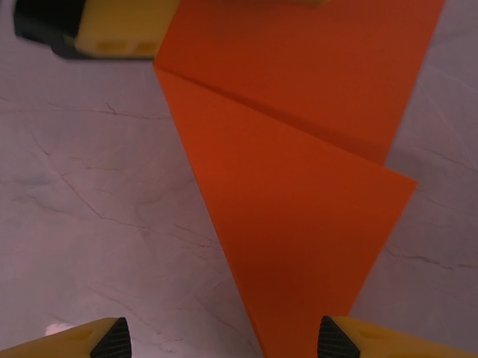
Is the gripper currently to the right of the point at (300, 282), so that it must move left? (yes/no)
no
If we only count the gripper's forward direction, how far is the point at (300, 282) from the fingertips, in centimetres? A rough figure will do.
To be level with the point at (300, 282), the gripper must still advance 3 cm.
